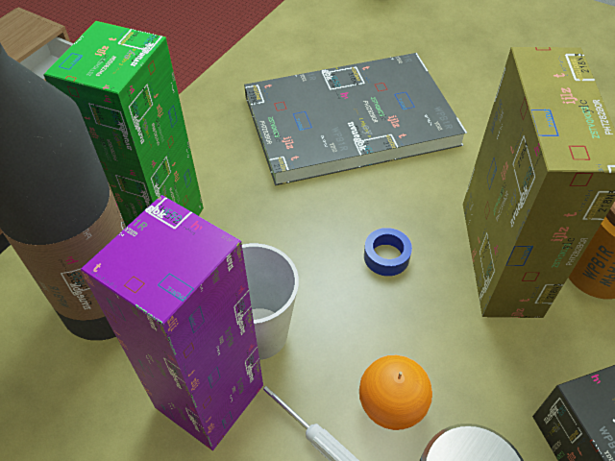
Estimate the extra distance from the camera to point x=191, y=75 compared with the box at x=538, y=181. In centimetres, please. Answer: Around 181.7 centimeters, I think.
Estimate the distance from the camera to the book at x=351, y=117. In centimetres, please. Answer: Roughly 73.8 centimeters from the viewpoint.
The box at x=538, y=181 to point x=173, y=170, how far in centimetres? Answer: Around 32.8 centimeters, point to point.
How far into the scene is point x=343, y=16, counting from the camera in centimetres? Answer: The depth is 90.2 centimeters.
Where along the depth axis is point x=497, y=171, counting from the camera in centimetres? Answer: Roughly 55.1 centimeters from the viewpoint.
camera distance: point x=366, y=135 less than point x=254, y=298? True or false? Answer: false
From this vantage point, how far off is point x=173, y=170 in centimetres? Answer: I'd estimate 58.4 centimeters.
